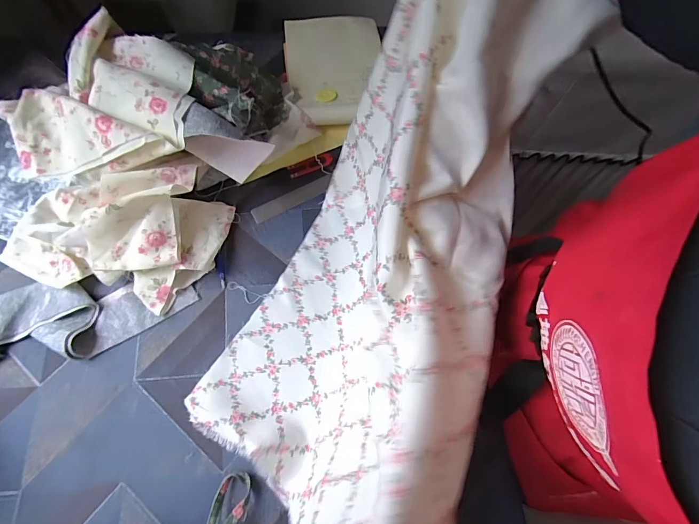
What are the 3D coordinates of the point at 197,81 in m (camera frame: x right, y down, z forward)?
(-0.210, -0.251, 0.508)

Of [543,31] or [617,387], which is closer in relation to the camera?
[617,387]

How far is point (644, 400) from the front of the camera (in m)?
0.167

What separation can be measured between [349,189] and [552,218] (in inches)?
31.05

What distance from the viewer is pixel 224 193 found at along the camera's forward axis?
1.965 ft

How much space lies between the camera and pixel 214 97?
0.518 meters

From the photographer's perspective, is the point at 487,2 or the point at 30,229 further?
the point at 30,229

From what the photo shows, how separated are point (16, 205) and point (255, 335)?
17.13 inches

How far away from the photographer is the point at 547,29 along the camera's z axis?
1.114 ft

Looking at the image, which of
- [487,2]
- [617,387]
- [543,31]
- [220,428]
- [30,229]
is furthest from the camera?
[30,229]

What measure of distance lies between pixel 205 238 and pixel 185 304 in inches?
4.01

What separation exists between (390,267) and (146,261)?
354mm

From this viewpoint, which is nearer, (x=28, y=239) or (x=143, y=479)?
(x=143, y=479)

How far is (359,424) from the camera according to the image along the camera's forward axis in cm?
42.1

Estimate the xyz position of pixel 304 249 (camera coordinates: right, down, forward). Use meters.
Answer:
(-0.071, -0.019, 0.575)

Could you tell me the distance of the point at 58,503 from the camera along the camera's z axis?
1.474ft

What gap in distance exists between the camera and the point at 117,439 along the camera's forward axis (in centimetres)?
47.6

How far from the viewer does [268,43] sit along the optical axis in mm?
717

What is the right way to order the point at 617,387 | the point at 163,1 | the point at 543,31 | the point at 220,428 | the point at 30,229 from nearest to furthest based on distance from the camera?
the point at 617,387, the point at 543,31, the point at 220,428, the point at 30,229, the point at 163,1

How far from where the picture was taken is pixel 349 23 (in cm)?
74.2

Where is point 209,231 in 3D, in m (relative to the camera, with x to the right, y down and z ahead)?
(-0.212, -0.046, 0.557)

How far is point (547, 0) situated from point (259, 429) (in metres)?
0.553

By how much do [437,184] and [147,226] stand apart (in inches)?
15.63
